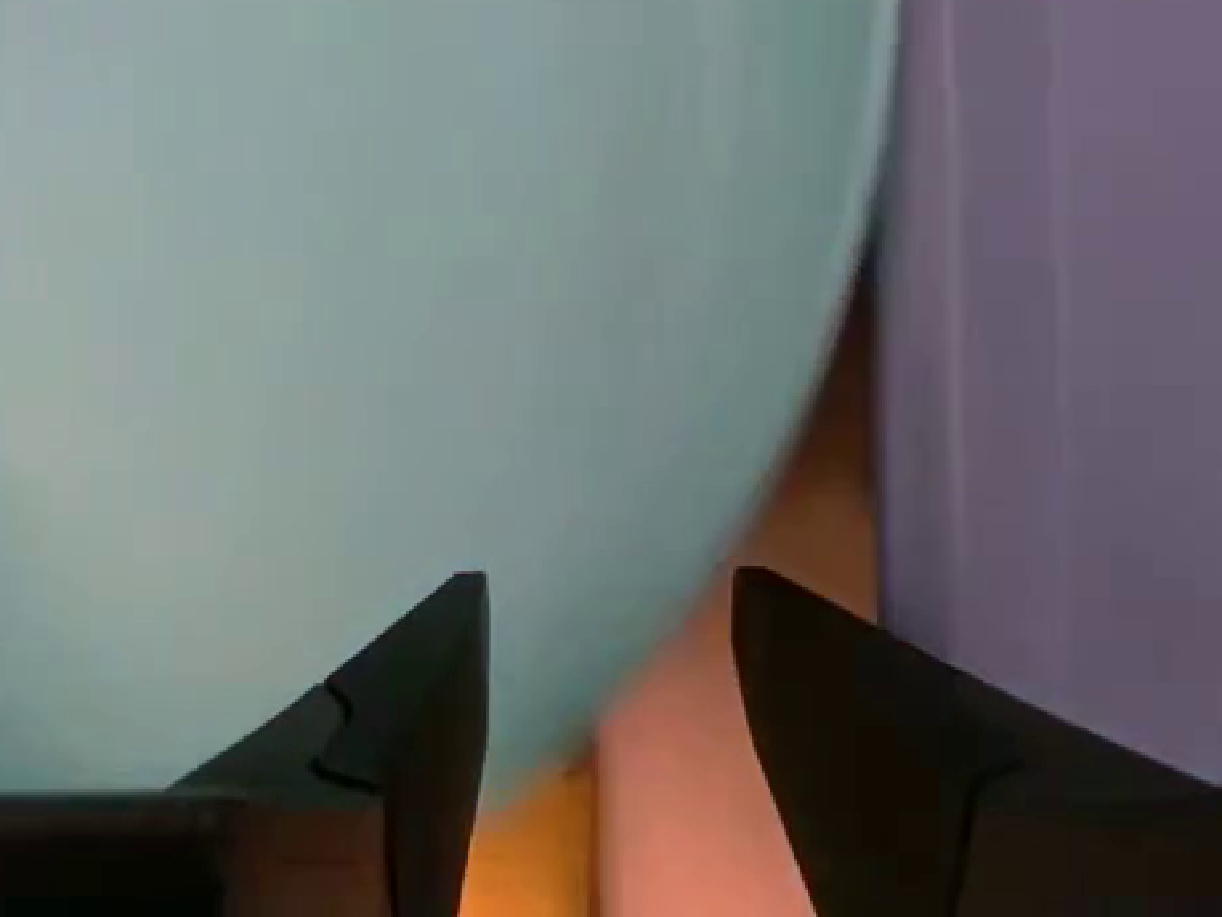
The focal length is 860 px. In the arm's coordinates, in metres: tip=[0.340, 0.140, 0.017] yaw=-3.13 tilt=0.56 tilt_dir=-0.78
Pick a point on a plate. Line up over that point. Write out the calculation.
Plate: pixel (253, 306)
Spot straight below the gripper: (630, 585)
Gap right in the image: about -0.068 m
Gap up in the image: about 0.046 m
Image right, in the arm's axes = (cos(yaw), sin(yaw)) = (cos(-3.13), sin(-3.13)) = (-1.000, -0.012)
Image up, in the arm's axes = (-sin(yaw), cos(yaw)) = (0.012, -1.000)
Move = gap right * image right + gap up * image up = -0.068 * (-1.000, -0.012) + 0.046 * (0.012, -1.000) = (0.069, -0.045) m
New position = tip + move = (0.340, 0.140) + (0.069, -0.045) = (0.409, 0.095) m
Length of the move = sqrt(0.069^2 + (-0.045)^2) = 0.082 m
Lined up to begin with (within 0.02 m)? 0.082 >= 0.02, so no
